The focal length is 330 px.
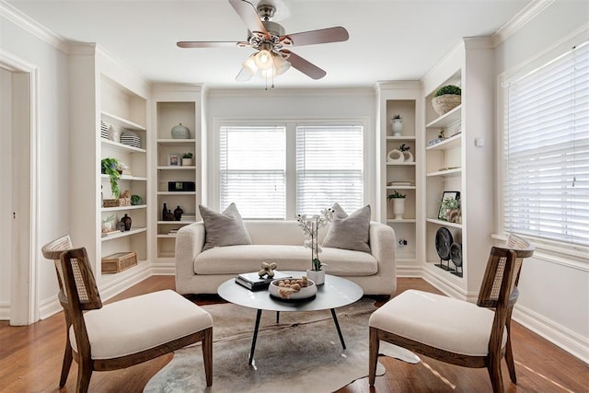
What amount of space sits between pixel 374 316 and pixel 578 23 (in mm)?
2363

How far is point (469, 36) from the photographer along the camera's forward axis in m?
3.05

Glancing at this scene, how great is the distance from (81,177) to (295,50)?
250 centimetres

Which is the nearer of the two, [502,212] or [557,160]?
[557,160]

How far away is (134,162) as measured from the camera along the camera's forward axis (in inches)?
174

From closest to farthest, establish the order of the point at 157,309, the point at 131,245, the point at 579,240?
1. the point at 157,309
2. the point at 579,240
3. the point at 131,245

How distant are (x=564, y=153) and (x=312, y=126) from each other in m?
2.90

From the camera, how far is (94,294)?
5.16 ft

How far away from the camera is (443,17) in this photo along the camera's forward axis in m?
2.72

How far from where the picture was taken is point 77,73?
3.25 meters

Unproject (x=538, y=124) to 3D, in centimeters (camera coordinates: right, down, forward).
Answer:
(193, -57, 259)

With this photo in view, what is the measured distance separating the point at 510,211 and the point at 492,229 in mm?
269

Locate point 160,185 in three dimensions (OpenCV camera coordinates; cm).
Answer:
(-191, -16, 467)

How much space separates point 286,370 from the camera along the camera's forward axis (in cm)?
199

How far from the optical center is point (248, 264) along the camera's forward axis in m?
3.27

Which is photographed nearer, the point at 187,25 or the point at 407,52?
the point at 187,25

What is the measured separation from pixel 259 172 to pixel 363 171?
58.3 inches

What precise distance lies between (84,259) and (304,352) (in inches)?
57.6

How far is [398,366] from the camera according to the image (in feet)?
6.73

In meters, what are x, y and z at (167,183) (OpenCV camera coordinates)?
(-1.78, -0.18, 4.61)

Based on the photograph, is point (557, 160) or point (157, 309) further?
point (557, 160)

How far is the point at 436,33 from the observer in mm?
2994

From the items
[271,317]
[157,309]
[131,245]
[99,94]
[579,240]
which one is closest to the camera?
[157,309]
